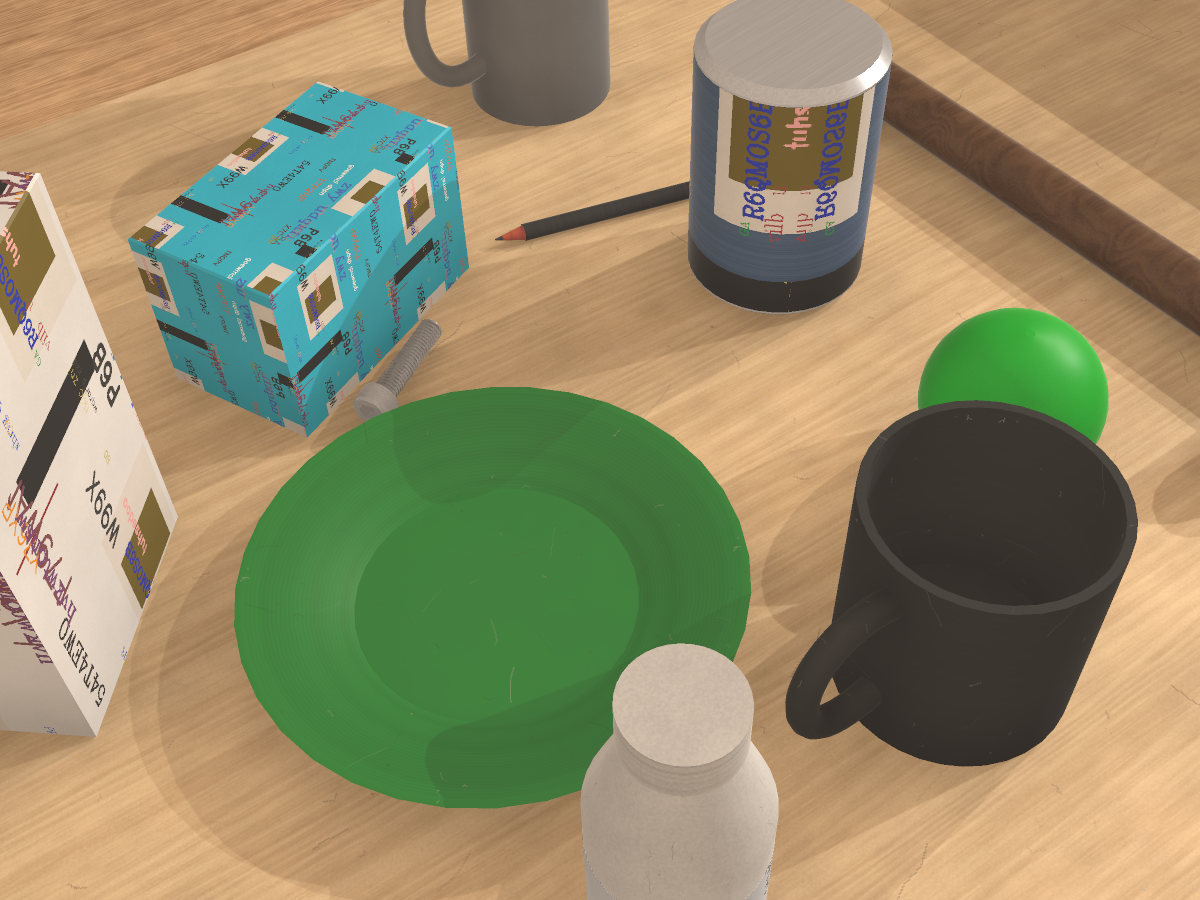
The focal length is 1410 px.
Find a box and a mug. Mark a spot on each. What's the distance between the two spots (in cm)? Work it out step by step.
Box: pixel (306, 254), depth ≈ 50.5 cm
Mug: pixel (978, 539), depth ≈ 48.1 cm
Difference in the image plane ≈ 25.5 cm
Depth difference = 50.5 - 48.1 = 2.4 cm
Total distance = √(difference in the image plane² + depth difference²) = √(25.5² + 2.4²) = 25.6 cm
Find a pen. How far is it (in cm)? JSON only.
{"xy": [598, 213], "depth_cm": 62.2}
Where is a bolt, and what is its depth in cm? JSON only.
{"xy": [397, 373], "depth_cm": 55.3}
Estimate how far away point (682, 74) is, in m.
0.701
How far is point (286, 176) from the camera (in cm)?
53.5
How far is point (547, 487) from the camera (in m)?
0.521
